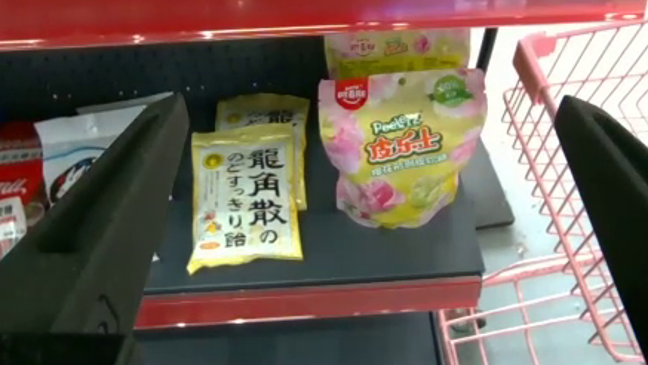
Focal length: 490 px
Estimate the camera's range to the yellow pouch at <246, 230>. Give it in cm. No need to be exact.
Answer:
57 cm
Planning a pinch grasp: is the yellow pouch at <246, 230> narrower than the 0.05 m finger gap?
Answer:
no
